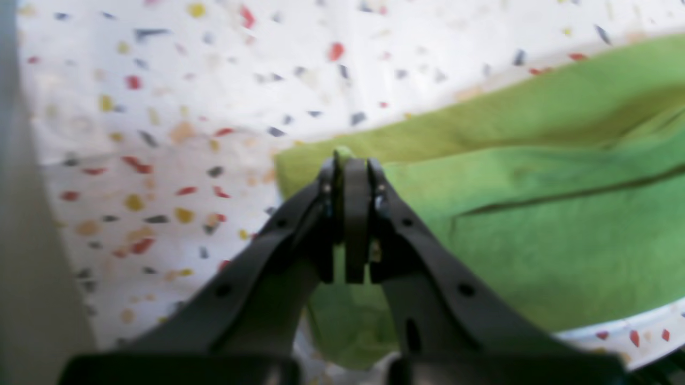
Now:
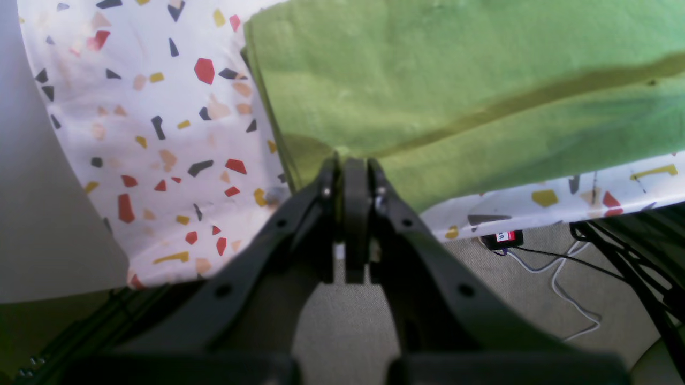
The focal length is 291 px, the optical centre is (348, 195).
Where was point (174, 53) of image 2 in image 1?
[204, 256]
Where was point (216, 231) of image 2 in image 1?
out of view
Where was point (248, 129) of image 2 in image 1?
hidden
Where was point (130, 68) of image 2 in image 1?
[166, 265]
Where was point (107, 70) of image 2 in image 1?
[145, 267]
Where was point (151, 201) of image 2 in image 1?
hidden
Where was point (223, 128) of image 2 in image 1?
hidden
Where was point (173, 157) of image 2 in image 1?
hidden
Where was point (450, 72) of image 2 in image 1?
hidden
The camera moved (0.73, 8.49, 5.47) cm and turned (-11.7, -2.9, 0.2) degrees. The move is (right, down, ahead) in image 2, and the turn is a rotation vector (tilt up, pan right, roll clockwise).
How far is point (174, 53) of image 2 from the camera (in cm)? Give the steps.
Match in image 1: (204, 256)
Lens distortion: small
Without the rotation = (204, 256) rotated by (11.7, 2.9, -0.2) degrees = (225, 195)
Shift in y = 195 - 53 = 142 px
Pixels from centre = 195 - 195 = 0 px
Depth = (focal length * move down - pixels from centre * move ahead) / shift = (291 * 8.49 - 0 * 5.47) / 142 = (2470.59 - 0) / 142 = 2470.59 / 142 = 17.4 cm
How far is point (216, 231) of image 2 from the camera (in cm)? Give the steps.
Match in image 1: out of view, so can't triangulate
Estimated depth: about 20.6 cm
